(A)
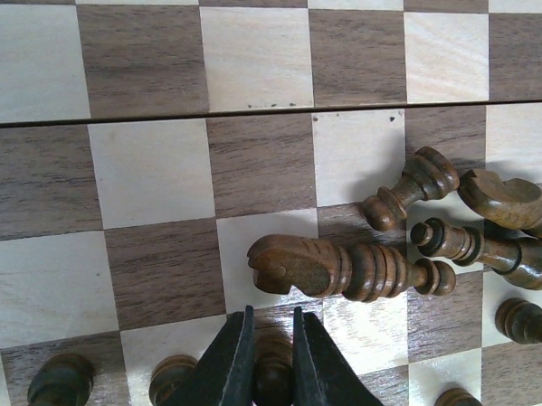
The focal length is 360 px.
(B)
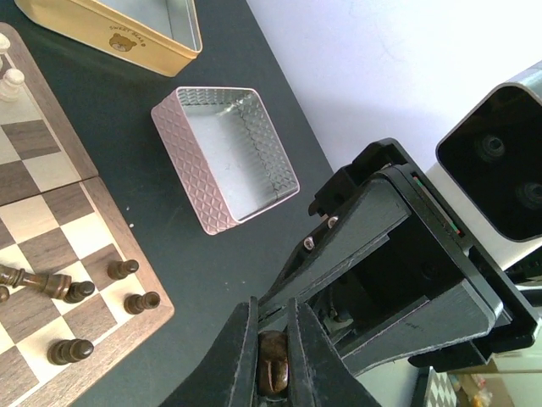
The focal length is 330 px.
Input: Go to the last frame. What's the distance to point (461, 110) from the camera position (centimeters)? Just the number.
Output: 64.1
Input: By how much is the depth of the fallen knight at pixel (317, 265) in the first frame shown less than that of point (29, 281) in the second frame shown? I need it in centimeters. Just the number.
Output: 12.5
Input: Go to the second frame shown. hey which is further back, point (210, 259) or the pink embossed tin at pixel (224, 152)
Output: pink embossed tin at pixel (224, 152)
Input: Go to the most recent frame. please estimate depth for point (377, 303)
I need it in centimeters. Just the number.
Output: 15.5
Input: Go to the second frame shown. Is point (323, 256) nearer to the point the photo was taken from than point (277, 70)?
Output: Yes.
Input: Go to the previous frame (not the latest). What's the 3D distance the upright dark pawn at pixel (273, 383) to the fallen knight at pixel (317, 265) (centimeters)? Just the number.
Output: 3.1
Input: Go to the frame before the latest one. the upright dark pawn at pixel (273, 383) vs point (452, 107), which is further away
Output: point (452, 107)
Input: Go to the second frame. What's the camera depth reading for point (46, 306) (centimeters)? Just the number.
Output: 23.2
